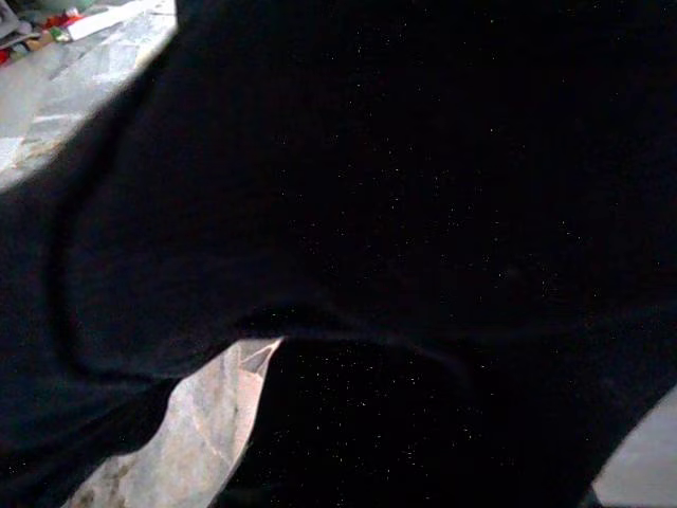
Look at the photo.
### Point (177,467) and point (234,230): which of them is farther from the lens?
Point (177,467)

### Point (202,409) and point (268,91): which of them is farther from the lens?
Point (202,409)

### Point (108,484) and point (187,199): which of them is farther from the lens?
Point (108,484)

